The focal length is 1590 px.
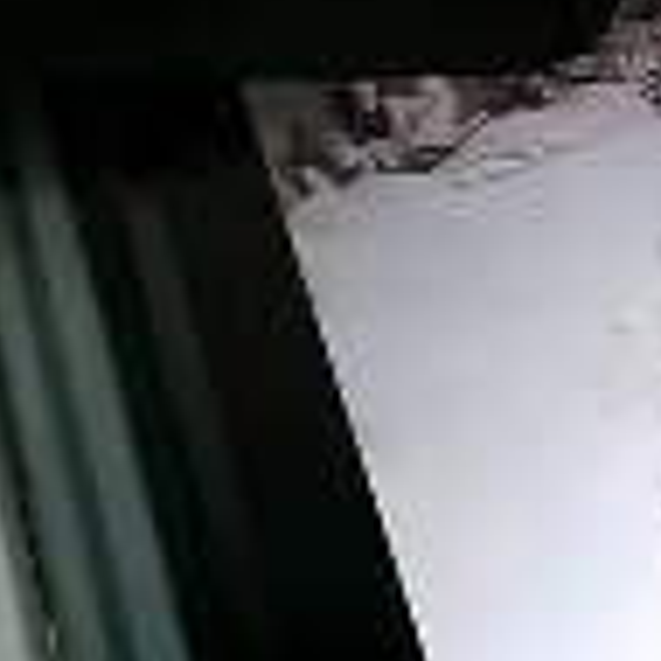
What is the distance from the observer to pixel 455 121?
48.9 centimetres

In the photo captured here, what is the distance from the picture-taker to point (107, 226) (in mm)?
520

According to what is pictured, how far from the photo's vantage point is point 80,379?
1.620ft

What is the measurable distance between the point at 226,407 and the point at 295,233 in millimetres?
59

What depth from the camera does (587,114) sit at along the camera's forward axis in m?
0.47

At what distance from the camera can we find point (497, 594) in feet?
1.34

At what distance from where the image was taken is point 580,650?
39.3cm

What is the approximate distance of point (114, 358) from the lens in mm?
493

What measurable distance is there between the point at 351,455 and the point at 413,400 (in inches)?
0.92

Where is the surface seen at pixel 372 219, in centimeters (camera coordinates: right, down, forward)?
(1.2, -3.2, 48.3)

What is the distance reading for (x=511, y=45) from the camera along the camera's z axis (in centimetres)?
48.0

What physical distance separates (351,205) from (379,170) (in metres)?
0.01

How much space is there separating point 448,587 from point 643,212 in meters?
0.12

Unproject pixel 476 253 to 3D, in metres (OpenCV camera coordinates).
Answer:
(0.041, -0.021, 0.463)

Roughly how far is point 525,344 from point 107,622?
0.14 metres

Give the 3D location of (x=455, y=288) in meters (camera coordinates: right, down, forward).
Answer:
(0.035, -0.011, 0.460)

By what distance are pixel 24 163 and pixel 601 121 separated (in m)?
0.20

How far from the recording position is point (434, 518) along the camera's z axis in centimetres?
42.7
